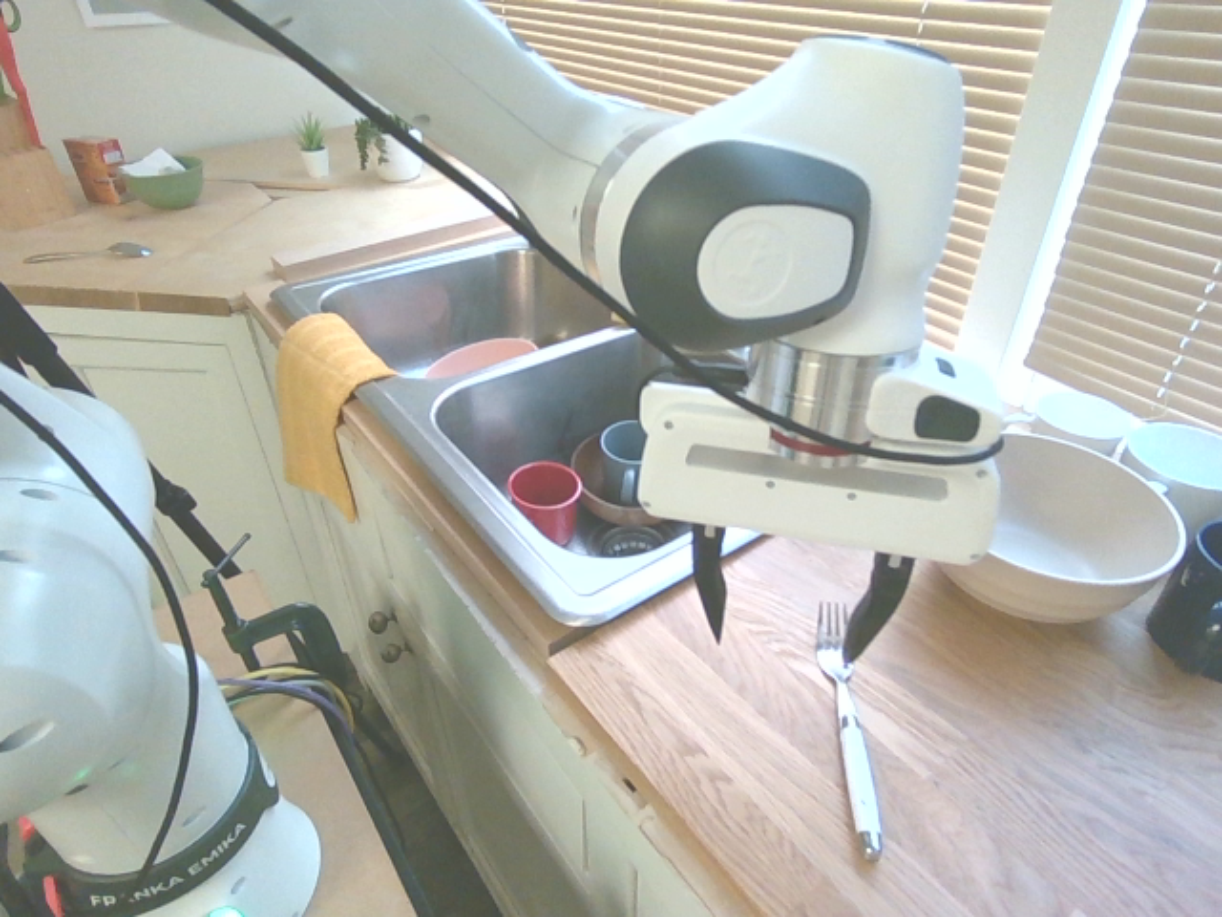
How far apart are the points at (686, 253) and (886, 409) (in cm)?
14.4
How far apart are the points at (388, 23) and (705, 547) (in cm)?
32.1
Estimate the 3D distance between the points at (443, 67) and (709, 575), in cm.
31.8
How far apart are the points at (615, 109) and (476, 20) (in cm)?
7.7
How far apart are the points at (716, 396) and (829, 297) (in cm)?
11.8
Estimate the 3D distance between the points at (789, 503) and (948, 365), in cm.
11.2
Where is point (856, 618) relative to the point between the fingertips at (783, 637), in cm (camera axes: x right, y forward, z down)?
3.7, -3.6, -2.0
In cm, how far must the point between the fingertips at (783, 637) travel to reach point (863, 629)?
5.5
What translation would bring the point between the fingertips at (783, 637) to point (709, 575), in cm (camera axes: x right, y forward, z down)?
-5.2, -2.0, -4.4
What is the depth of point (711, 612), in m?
0.493
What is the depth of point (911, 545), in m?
0.425
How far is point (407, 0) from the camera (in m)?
0.308
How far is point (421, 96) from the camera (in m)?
0.337
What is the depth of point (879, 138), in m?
0.314
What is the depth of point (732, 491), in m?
0.440
